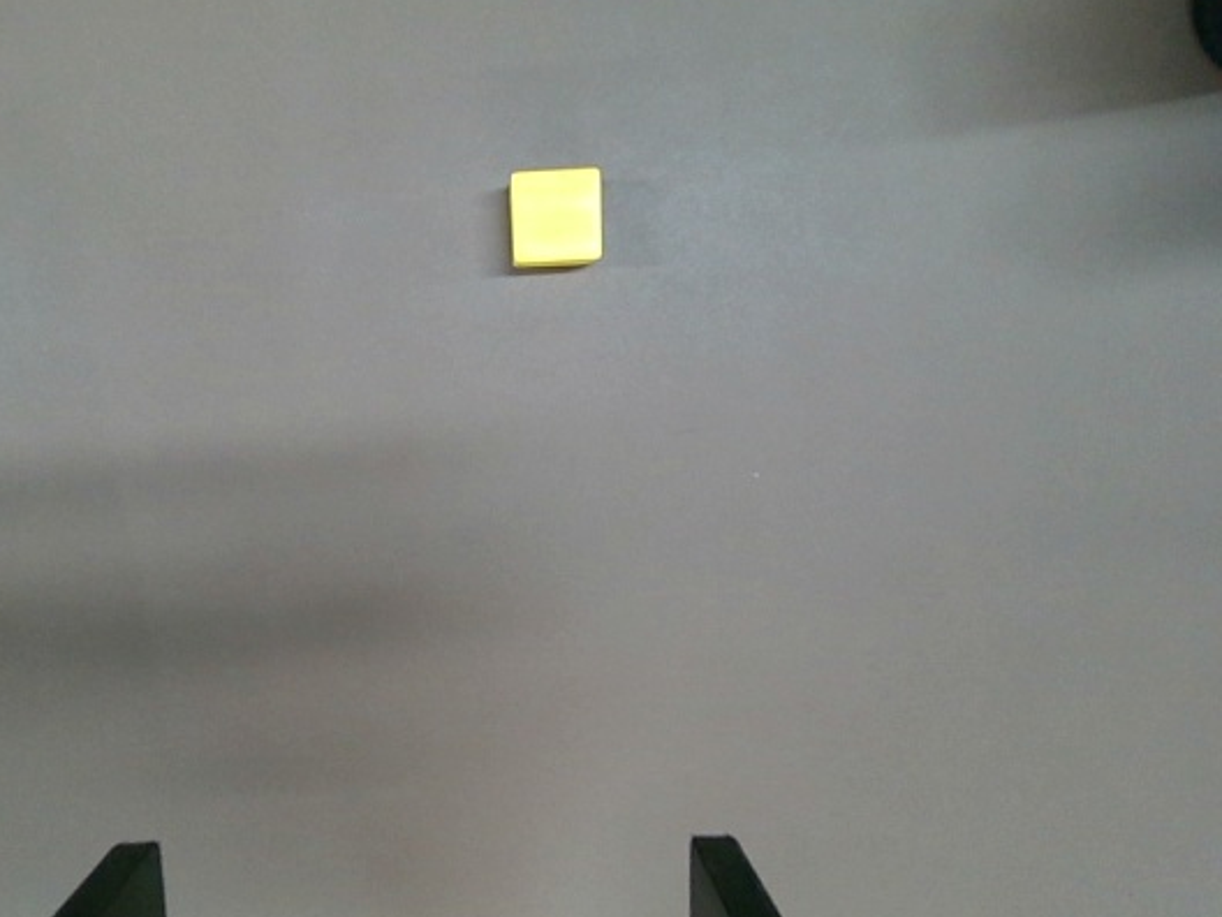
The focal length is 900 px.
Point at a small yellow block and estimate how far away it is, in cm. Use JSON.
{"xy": [556, 202], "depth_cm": 49.7}
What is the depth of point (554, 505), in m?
0.58
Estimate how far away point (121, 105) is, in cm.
53.3
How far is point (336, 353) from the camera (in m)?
0.56
